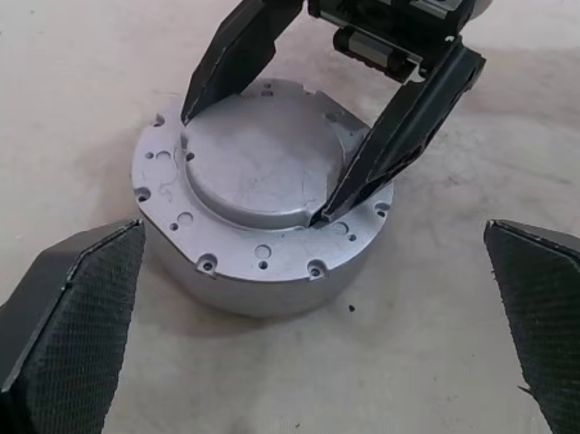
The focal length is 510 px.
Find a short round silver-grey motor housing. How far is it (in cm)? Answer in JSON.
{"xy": [230, 184], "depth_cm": 16.7}
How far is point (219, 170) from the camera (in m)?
0.171
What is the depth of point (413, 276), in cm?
18.7
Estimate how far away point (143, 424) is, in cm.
15.2
